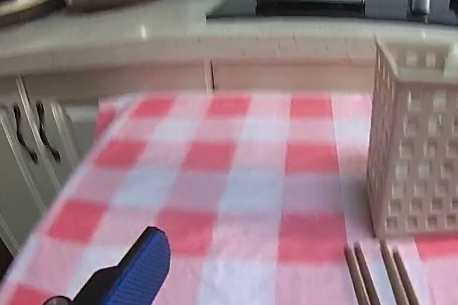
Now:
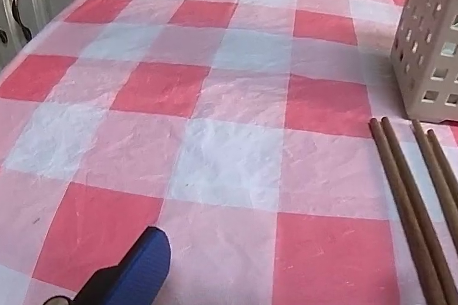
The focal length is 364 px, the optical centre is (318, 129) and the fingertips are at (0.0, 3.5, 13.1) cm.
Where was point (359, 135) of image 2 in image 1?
[336, 262]
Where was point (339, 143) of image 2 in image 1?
[319, 270]
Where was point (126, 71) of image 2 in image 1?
[152, 217]
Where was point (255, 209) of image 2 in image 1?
out of view
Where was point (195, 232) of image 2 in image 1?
out of view
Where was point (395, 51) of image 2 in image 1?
[367, 180]
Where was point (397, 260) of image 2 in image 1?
out of view
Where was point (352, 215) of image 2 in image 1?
out of view
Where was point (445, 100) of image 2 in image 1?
[404, 224]
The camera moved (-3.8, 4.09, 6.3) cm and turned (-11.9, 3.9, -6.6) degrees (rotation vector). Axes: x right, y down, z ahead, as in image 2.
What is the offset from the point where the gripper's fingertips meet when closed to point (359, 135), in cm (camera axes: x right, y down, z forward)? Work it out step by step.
Match in image 1: (336, 262)
Lens distortion: small
With the camera's turn undone = (336, 262) rotated by (11.9, -3.9, 6.6) degrees = (300, 181)
Disparity in x = 300 - 359 = -59 px
Pixels from centre = 300 - 318 = -18 px
Depth = (focal length * move right - pixels from centre * move ahead) / disparity = (364 * (-3.8) - (-18) * 6.3) / (-59) = (-1383.2 - (-113.4)) / (-59) = -1269.8 / (-59) = 21.5 cm
Right of the camera = (x - centre x) * depth / focal length = (359 - 318) * 21.5 / 364 = 2.4 cm
Down from the camera = (y - centre y) * depth / focal length = (135 - 129) * 21.5 / 364 = 0.4 cm
From the fingertips = (right, down, depth) - fingertips = (2.4, 0.4, 21.5) - (0.0, 3.5, 13.1) = (2.4, -3.1, 8.4) cm
If I closed now, would that point be between the fingertips? no
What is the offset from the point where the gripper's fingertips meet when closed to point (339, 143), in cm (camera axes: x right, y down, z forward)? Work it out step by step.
Match in image 1: (319, 270)
Lens distortion: small
With the camera's turn undone = (319, 270) rotated by (11.9, -3.9, 6.6) degrees = (284, 187)
Disparity in x = 284 - 339 = -55 px
Pixels from centre = 284 - 318 = -34 px
Depth = (focal length * move right - pixels from centre * move ahead) / disparity = (364 * (-3.8) - (-34) * 6.3) / (-55) = (-1383.2 - (-214.2)) / (-55) = -1169 / (-55) = 21.3 cm
Right of the camera = (x - centre x) * depth / focal length = (339 - 318) * 21.3 / 364 = 1.2 cm
Down from the camera = (y - centre y) * depth / focal length = (143 - 129) * 21.3 / 364 = 0.8 cm
From the fingertips = (right, down, depth) - fingertips = (1.2, 0.8, 21.3) - (0.0, 3.5, 13.1) = (1.2, -2.7, 8.2) cm
If I closed now, would that point be between the fingertips? no
